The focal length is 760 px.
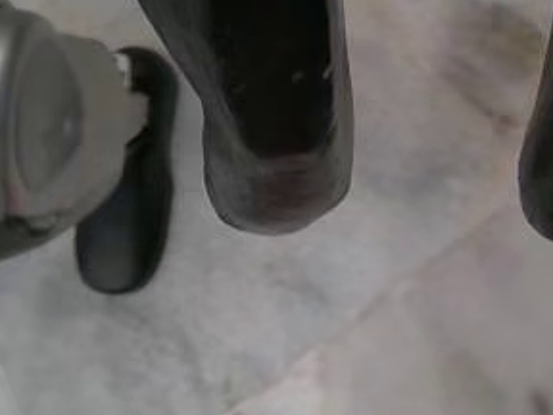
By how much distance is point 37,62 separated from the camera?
0.272 meters

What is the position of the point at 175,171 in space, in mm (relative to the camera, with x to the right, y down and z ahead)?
(-78, -27, 616)

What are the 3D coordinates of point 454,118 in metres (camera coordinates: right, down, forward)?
(0.146, -0.073, 0.609)

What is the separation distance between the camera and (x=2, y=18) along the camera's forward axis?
26.0 cm

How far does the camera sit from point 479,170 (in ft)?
1.974

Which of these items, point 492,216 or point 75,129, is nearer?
point 75,129

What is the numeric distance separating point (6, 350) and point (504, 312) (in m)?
0.385

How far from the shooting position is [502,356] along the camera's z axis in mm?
581

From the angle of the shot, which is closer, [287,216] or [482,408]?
[287,216]

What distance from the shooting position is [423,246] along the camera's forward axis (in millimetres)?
595

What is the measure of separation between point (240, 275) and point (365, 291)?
0.098m

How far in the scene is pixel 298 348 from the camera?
1.934 feet

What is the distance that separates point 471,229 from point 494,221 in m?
0.020

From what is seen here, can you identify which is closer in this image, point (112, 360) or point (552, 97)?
point (552, 97)

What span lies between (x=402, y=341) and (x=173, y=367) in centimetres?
17.7

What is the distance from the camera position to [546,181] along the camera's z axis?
0.087 m

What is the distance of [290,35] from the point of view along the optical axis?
0.063 meters

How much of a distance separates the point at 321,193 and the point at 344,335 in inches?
20.16

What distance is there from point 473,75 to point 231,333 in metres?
0.285

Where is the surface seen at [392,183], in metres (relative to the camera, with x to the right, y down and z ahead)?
(0.094, -0.019, 0.604)

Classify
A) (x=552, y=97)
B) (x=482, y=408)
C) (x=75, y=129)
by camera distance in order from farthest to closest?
(x=482, y=408) → (x=75, y=129) → (x=552, y=97)

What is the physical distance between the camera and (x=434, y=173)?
0.603 metres

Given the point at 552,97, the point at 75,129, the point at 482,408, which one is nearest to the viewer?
the point at 552,97
